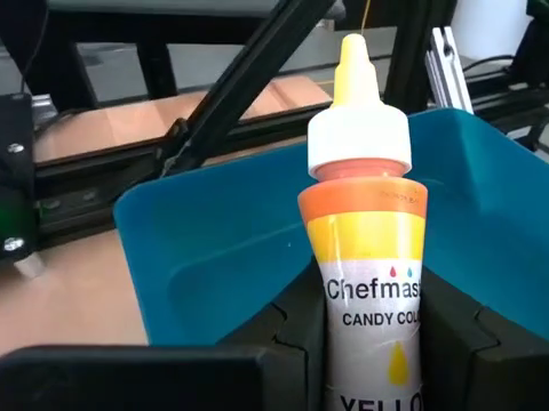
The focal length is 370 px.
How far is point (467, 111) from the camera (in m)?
0.307
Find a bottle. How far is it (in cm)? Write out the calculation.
Position in the image: (364, 206)
Edges: (304, 222), (424, 222)
Apparent size = 424 - 304 = 120 px
Real size ~ 2.8 cm
Depth = focal length * real size / apparent size = 370 * 2.8 / 120 = 8.6 cm
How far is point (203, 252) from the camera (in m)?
0.237
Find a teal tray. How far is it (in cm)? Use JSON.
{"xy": [536, 247], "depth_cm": 26.4}
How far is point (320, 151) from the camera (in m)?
0.089
